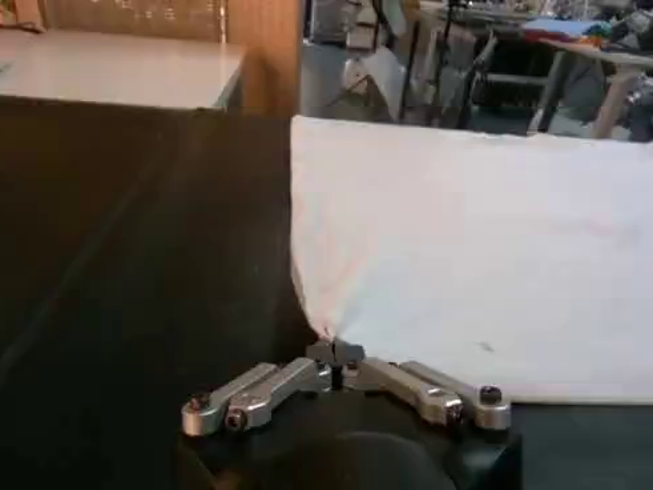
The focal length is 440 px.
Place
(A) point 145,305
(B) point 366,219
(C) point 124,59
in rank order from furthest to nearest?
(C) point 124,59 > (B) point 366,219 > (A) point 145,305

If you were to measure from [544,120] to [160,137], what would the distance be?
249.1 cm

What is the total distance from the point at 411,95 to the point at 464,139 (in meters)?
3.124

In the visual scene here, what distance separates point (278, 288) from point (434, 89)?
7.671ft

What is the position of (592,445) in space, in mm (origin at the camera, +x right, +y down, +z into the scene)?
(141, 106, 237)

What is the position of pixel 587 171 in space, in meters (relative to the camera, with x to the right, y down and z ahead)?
(0.329, -0.094, 0.565)

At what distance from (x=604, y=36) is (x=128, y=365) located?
217.3 centimetres

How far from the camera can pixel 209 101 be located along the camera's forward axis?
26.71 inches

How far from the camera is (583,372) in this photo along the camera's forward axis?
27.9 cm

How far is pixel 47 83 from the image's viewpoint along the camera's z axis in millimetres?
698

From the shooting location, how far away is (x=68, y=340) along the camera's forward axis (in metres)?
0.267

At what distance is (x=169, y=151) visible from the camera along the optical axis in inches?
20.17

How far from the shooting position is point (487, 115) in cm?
390.2

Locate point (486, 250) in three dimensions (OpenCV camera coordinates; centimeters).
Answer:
(14.0, 0.5, 39.1)

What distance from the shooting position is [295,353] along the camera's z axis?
275mm

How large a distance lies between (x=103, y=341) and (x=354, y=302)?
0.549 feet

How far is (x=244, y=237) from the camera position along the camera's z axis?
379 mm

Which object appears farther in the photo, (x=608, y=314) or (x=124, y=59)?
(x=124, y=59)

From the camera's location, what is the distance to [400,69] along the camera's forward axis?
352.3 cm

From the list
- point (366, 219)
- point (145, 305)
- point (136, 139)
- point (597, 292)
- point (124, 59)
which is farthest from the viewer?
point (124, 59)

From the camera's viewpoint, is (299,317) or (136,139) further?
(136,139)

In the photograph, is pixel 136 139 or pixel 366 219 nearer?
pixel 366 219

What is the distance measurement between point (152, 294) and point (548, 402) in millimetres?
264
